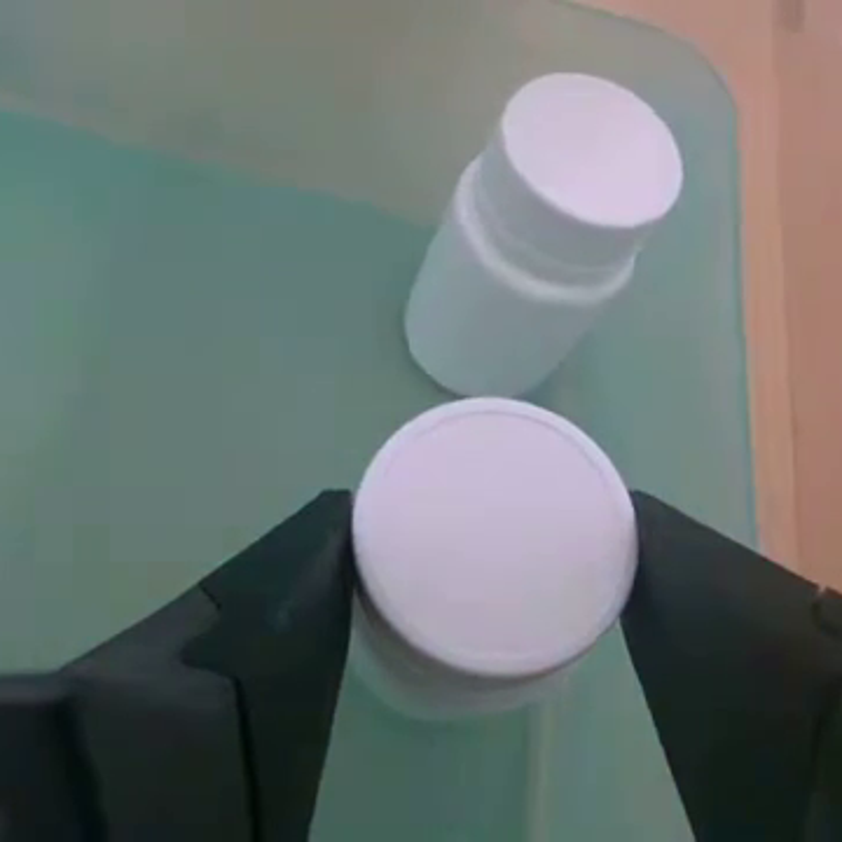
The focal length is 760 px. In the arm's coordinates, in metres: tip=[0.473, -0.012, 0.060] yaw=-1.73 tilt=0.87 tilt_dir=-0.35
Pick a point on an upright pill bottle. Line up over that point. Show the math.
Upright pill bottle: at (494, 550)
Spot straight below the gripper: (482, 556)
Error right in the image ~ -0.003 m
Error up in the image ~ -0.004 m
Image right, in the arm's axes = (cos(yaw), sin(yaw)) = (cos(-1.73), sin(-1.73)) = (-0.159, -0.987)
Image up, in the arm's axes = (-sin(yaw), cos(yaw)) = (0.987, -0.159)
Move = error right * image right + error up * image up = -0.003 * (-0.159, -0.987) + (-0.004) * (0.987, -0.159) = (-0.003, 0.004) m
Goal = tip + move = (0.473, -0.012) + (-0.003, 0.004) = (0.470, -0.008) m
Length of the move = sqrt((-0.003)**2 + 0.004**2) = 0.005 m
Already lined up (within 0.02 m)? 0.005 < 0.02, so yes
